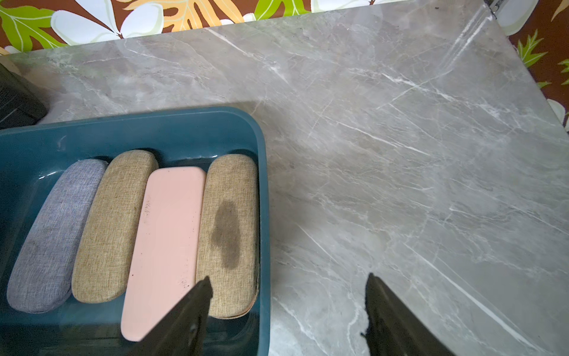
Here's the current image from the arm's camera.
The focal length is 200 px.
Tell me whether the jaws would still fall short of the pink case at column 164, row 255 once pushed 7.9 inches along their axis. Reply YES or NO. NO
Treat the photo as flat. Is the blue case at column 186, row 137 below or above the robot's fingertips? Above.
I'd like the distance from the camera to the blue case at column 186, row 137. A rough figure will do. Around 10 inches.
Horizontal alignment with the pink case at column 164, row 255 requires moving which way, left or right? left
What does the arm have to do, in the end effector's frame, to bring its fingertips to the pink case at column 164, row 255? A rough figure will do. Left 5 inches, down 3 inches, forward 3 inches.
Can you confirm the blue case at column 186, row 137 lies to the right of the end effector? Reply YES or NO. NO
